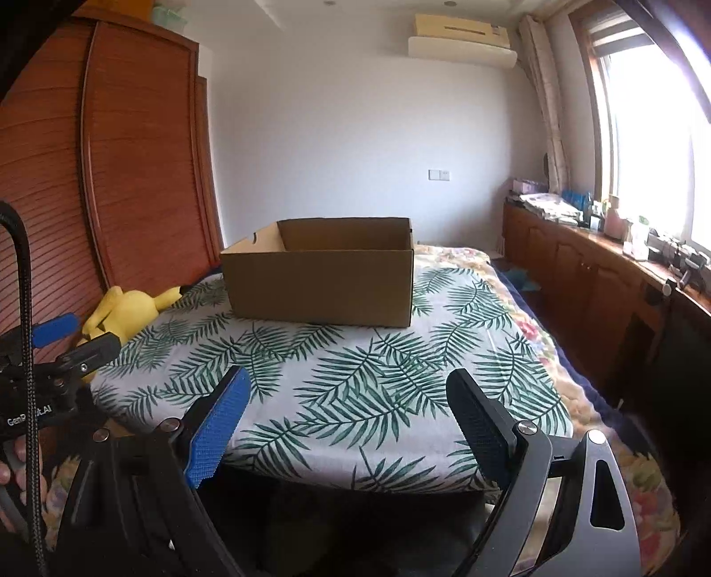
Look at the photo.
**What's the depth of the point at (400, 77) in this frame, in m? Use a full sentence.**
The camera sees the point at (400, 77) at a depth of 1.630 m.

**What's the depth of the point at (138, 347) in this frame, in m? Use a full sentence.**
The camera sees the point at (138, 347) at a depth of 0.374 m.

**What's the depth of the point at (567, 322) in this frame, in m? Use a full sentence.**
The camera sees the point at (567, 322) at a depth of 1.200 m.

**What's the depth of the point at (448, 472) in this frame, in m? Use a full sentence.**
The camera sees the point at (448, 472) at a depth of 0.193 m.

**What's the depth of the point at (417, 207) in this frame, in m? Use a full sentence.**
The camera sees the point at (417, 207) at a depth of 2.118 m.

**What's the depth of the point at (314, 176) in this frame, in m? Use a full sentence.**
The camera sees the point at (314, 176) at a depth of 2.094 m.

